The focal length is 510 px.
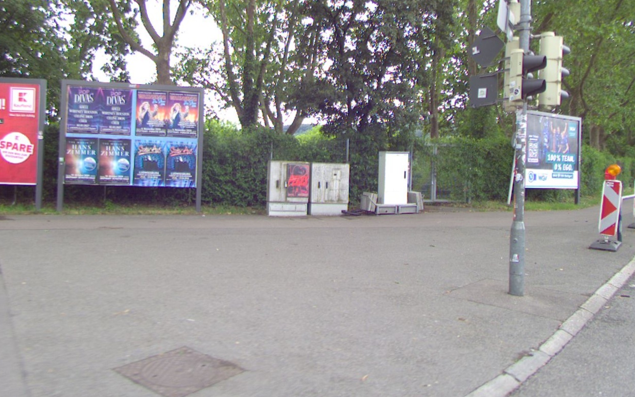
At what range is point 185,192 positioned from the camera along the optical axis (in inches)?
622

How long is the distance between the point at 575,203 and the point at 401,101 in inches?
329

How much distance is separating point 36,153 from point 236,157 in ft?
18.5

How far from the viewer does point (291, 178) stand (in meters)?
14.0

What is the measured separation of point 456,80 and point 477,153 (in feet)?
91.4

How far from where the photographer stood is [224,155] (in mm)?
15563

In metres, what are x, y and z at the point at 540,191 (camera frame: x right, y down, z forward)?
(8.59, -0.29, 20.53)

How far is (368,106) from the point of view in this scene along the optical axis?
1754 cm

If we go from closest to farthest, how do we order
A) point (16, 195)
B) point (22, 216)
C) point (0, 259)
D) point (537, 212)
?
point (0, 259)
point (22, 216)
point (16, 195)
point (537, 212)

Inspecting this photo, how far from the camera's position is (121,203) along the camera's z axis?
48.2ft

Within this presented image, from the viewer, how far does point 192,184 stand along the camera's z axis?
13941 millimetres

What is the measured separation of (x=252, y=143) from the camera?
51.2 feet

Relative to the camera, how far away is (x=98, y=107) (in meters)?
13.2

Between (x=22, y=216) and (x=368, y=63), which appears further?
(x=368, y=63)

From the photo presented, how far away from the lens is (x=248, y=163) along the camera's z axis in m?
15.6

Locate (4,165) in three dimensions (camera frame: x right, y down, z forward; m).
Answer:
(-8.24, -0.81, 12.68)

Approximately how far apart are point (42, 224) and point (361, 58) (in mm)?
10374

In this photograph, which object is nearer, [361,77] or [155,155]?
[155,155]

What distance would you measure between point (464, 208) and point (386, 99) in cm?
437

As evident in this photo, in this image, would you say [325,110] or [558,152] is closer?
[325,110]

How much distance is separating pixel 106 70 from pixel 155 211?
2733 centimetres

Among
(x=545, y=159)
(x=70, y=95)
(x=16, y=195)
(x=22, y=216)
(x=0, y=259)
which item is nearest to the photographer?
(x=0, y=259)

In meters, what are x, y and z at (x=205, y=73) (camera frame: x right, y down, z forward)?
(-8.15, -8.69, 35.77)
